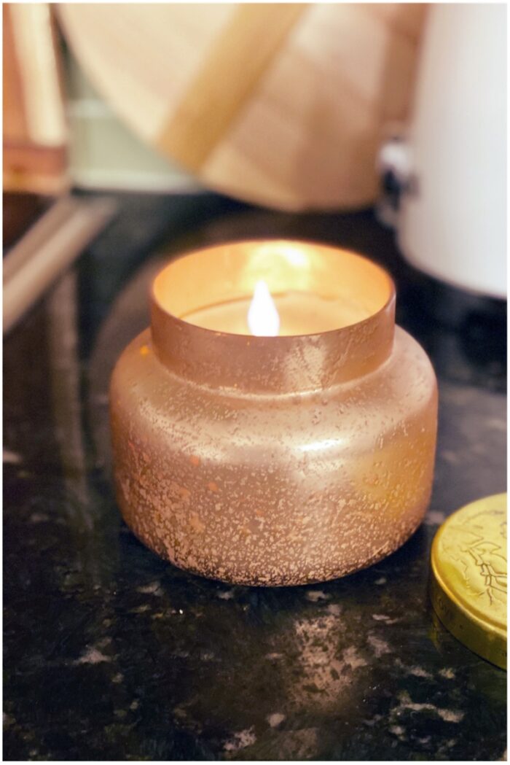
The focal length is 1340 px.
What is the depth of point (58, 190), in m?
0.863
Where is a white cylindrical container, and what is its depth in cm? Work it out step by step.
Location: (459, 152)
Endpoints: (454, 285), (463, 5)
Apparent size = √((463 − 454)² + (285 − 5)²) = 280 px
True size ≈ 13.5 cm
Distance from the camera = focal length × true size / apparent size = 1340 × 13.5 / 280 = 64.6 cm
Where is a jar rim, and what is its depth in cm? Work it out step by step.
Location: (253, 276)
Endpoints: (152, 284), (390, 278)
Apparent size = √((390 − 152)² + (284 − 278)²) = 238 px
True size ≈ 9.5 cm
Distance from the camera = focal length × true size / apparent size = 1340 × 9.5 / 238 = 53.5 cm
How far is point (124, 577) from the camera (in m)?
0.507
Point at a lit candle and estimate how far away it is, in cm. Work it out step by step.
Location: (273, 416)
Endpoints: (271, 243), (275, 583)
Apparent size = √((275 − 271)² + (583 − 243)²) = 340 px
True size ≈ 12.0 cm
Distance from the camera = focal length × true size / apparent size = 1340 × 12.0 / 340 = 47.3 cm
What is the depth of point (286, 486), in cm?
45.9
